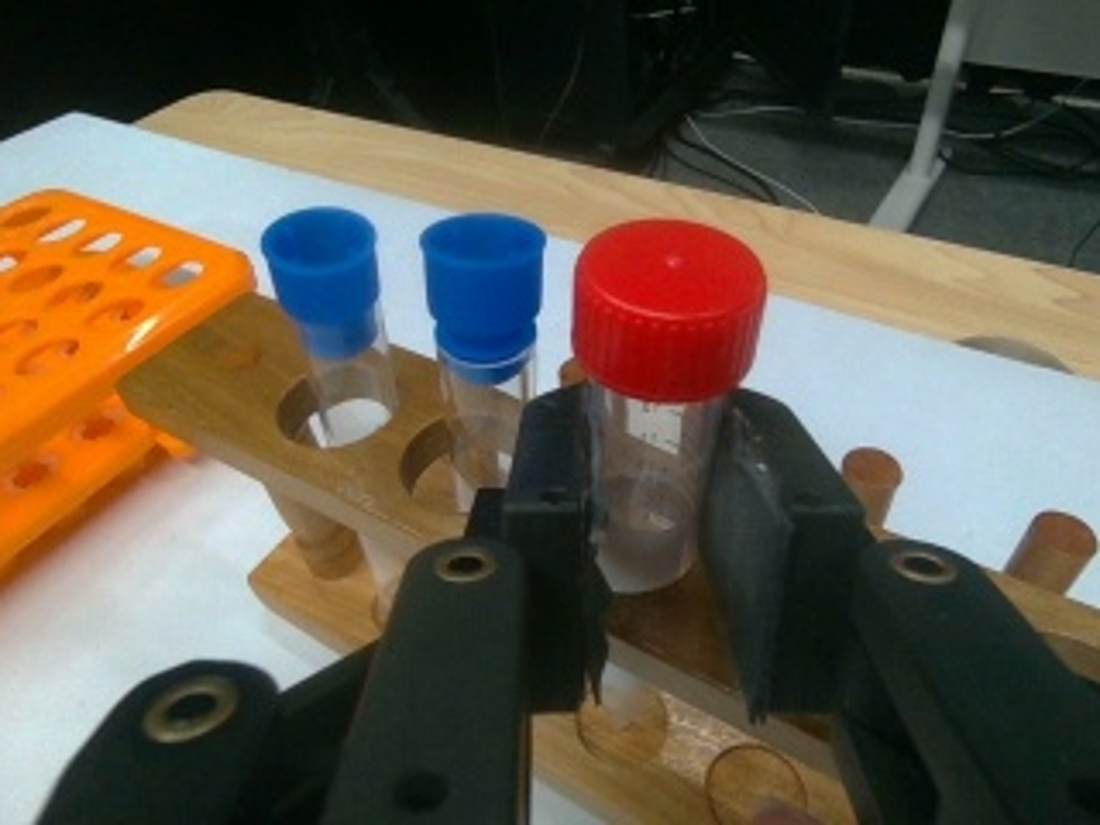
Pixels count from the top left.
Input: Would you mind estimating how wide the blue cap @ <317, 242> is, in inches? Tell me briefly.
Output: Something like 0.5 in.
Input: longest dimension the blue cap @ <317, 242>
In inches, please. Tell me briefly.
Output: Roughly 0.9 in.
